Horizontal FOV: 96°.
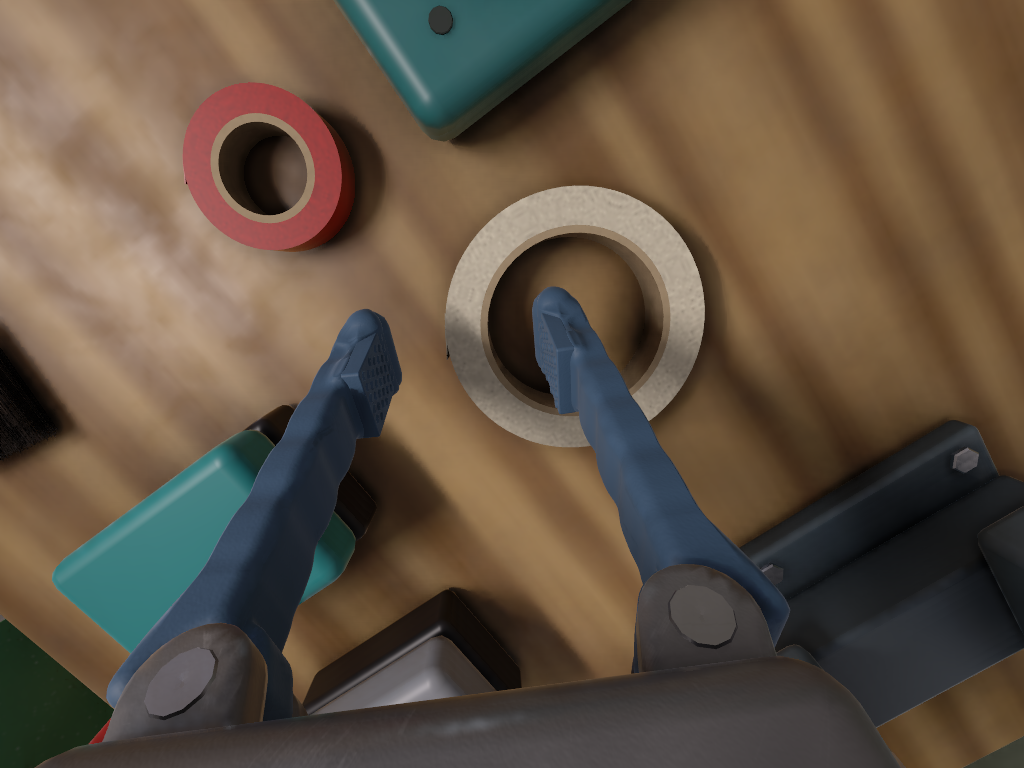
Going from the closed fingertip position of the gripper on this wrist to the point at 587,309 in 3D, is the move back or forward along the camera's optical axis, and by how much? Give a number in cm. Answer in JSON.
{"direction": "forward", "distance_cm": 4.6}

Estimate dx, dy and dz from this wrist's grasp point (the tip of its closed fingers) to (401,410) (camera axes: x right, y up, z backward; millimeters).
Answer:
(-37, -30, -55)

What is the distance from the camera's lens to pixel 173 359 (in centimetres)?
22.0

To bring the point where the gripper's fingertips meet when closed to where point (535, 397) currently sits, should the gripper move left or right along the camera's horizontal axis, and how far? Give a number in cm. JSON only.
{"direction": "right", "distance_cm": 2.9}

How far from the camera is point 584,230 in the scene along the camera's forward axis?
0.189m

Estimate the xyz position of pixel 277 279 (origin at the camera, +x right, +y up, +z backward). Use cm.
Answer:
(-10.9, 4.8, -21.3)

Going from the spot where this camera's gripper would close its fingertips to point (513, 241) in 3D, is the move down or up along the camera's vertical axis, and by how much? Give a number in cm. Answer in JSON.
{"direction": "up", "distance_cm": 4.2}

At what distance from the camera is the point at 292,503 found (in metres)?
0.102

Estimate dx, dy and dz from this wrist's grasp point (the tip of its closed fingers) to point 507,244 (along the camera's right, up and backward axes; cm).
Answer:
(1.6, 4.0, -1.4)

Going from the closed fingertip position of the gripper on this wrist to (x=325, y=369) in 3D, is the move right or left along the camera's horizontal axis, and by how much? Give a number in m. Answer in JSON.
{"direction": "left", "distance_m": 0.040}

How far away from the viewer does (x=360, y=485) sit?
23.5cm

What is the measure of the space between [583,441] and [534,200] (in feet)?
0.348

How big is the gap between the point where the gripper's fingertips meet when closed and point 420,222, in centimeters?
7.0

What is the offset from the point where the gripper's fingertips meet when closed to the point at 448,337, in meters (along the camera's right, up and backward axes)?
(-0.009, 0.003, -0.022)

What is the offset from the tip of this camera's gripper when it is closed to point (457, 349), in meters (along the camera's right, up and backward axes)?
(-0.006, -0.002, -0.023)

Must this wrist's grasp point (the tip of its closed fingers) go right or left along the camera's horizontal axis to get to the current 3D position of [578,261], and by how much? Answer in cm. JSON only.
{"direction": "right", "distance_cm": 4.9}

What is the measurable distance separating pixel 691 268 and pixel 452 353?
0.108 m

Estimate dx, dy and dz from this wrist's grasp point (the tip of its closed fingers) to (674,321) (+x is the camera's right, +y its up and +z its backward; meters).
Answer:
(0.088, 0.010, -0.024)

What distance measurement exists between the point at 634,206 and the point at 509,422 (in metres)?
0.105

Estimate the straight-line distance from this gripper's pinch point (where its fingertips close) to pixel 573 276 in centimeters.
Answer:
7.2
